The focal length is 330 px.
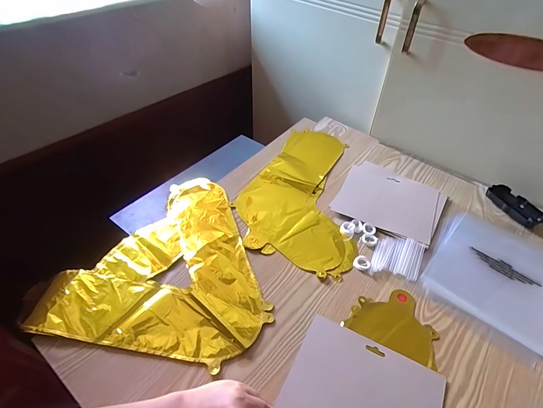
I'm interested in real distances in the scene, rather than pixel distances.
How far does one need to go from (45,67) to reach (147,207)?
0.361m

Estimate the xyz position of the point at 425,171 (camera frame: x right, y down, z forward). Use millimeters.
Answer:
(368, -76, 775)

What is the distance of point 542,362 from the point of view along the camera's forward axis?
0.470 m

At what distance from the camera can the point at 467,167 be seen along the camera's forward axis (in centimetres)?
74.5

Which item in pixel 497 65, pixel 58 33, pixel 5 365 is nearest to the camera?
pixel 497 65

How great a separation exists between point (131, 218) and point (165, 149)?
1.706ft

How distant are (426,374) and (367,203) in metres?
0.332

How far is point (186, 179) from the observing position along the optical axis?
76.4 centimetres

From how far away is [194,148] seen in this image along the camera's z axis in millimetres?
1246

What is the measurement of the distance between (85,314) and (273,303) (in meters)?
0.284

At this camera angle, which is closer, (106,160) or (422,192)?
(422,192)

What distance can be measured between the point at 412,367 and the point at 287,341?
178mm

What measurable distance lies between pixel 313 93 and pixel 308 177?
534 mm

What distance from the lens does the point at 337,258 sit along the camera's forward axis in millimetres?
590

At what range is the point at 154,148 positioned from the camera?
1102 mm

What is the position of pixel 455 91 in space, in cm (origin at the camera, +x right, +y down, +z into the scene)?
(39.0, -23.7, 68.9)

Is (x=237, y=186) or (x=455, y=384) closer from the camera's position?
(x=455, y=384)

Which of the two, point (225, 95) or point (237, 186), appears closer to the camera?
point (237, 186)

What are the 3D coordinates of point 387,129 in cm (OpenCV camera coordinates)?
(29.2, -18.7, 82.1)

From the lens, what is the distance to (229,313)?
1.645 ft

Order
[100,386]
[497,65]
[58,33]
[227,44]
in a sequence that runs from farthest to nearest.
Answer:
1. [227,44]
2. [58,33]
3. [497,65]
4. [100,386]

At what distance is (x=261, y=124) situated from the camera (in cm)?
122.9

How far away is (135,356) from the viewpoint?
1.515ft
